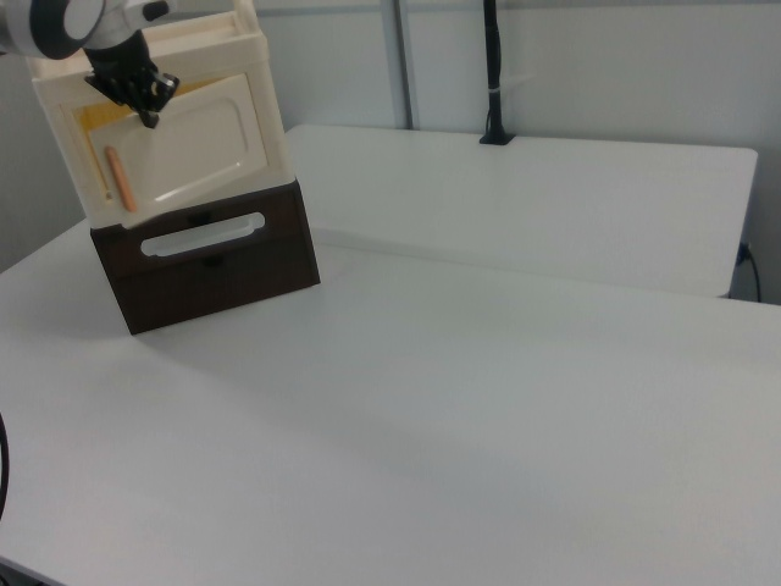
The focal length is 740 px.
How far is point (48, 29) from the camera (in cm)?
74.2
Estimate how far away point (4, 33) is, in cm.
74.6
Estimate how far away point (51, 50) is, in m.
0.76
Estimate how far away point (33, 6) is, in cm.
72.7
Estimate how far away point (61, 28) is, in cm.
75.0
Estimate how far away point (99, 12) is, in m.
0.79
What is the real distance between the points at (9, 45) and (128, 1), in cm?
15.8
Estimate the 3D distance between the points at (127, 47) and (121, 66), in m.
0.03
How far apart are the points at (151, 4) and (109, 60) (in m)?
0.09
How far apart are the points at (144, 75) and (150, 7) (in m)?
0.10
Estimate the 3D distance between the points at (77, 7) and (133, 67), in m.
0.17
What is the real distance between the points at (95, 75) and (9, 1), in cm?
26.0
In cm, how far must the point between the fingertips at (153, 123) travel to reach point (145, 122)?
1.8
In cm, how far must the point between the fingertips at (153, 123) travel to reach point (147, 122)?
1.9
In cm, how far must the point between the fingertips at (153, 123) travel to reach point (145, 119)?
2.6
